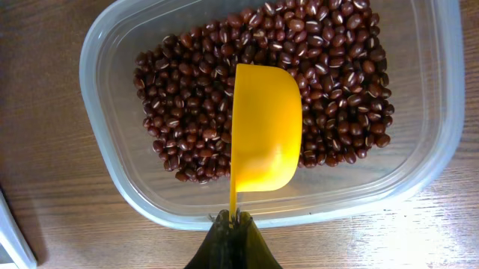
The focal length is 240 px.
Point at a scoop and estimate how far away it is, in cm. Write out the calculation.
Location: (266, 130)
Endpoints: (264, 190), (269, 66)
Size in pixels = √((269 - 264)² + (190 - 66)²) = 124 px
Real size ≈ 5.7 cm
Depth = focal length · real size / size in pixels = 240 · 5.7 / 124 = 11.0 cm
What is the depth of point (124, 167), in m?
0.131
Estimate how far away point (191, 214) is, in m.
0.212
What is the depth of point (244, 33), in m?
0.128
